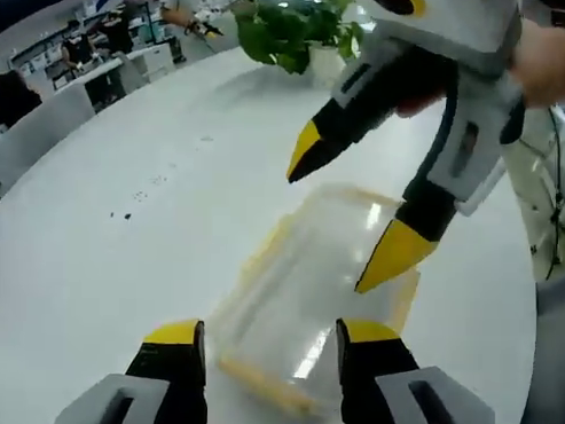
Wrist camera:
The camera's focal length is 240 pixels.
<question>What is the distance between the camera and the green potted plant at [290, 24]? Use a full sentence.</question>
<answer>The depth of the green potted plant at [290, 24] is 43.8 cm.</answer>
<question>Tell me how far into the scene the white table at [89, 253] sits, measured from the camera. Use a full sentence.</question>
<answer>The white table at [89, 253] lies at roughly 25.0 cm from the camera.</answer>
<question>Estimate the distance that separates the white table at [89, 253] and the green potted plant at [290, 24]. Use a full sentence.</question>
<answer>distance from the white table at [89, 253] to the green potted plant at [290, 24] is roughly 59.4 cm</answer>
